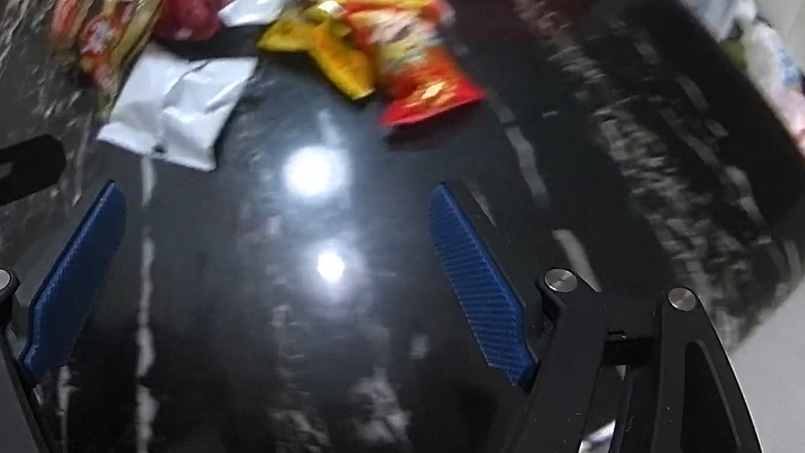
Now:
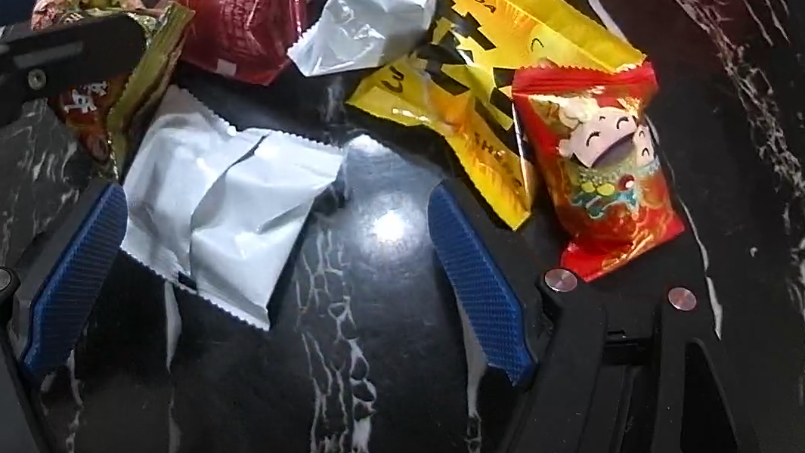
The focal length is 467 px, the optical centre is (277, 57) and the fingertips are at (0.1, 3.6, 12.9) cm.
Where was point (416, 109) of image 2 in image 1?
[298, 41]
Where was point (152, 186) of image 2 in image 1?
[136, 91]
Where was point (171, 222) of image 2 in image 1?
[149, 108]
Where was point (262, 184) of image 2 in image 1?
[207, 81]
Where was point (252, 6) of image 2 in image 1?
out of view
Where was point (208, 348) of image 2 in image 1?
[174, 195]
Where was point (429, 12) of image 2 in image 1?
out of view
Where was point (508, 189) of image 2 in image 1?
[352, 75]
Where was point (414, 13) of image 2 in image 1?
out of view
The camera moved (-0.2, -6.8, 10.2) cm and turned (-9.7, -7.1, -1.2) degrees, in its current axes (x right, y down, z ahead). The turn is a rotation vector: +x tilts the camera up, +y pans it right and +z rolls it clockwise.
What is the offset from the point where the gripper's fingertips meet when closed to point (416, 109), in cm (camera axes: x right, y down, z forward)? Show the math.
In image 1: (298, 41)
Lens distortion: small
With the camera's turn undone = (298, 41) rotated by (9.7, 7.1, 1.2) degrees = (359, -39)
Disparity in y = -39 − 109 = -148 px
Pixels from centre = -39 − 57 = -96 px
Depth = (focal length × move down − pixels from centre × move ahead) / disparity = (467 × (-6.8) − (-96) × 10.2) / (-148) = (-3175.6 − (-979.2)) / (-148) = -2196.4 / (-148) = 14.8 cm
Right of the camera ≈ 4.6 cm
Down from the camera ≈ 1.7 cm
Offset = (right, down, depth) − fingertips = (4.6, 1.7, 14.8) − (0.1, 3.6, 12.9) = (4.5, -1.9, 1.9) cm
Is that point where the fingertips would close? no
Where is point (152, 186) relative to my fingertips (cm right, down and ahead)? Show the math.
In image 1: (136, 91)
Lens distortion: small
With the camera's turn undone = (136, 91) rotated by (9.7, 7.1, 1.2) degrees = (197, 10)
Disparity in y = 10 − 186 = -176 px
Pixels from centre = 10 − 57 = -47 px
Depth = (focal length × move down − pixels from centre × move ahead) / disparity = (467 × (-6.8) − (-47) × 10.2) / (-176) = (-3175.6 − (-479.4)) / (-176) = -2696.2 / (-176) = 15.3 cm
Right of the camera ≈ -4.3 cm
Down from the camera ≈ 4.4 cm
Offset = (right, down, depth) − fingertips = (-4.3, 4.4, 15.3) − (0.1, 3.6, 12.9) = (-4.4, 0.8, 2.4) cm
Is that point where the fingertips would close? no
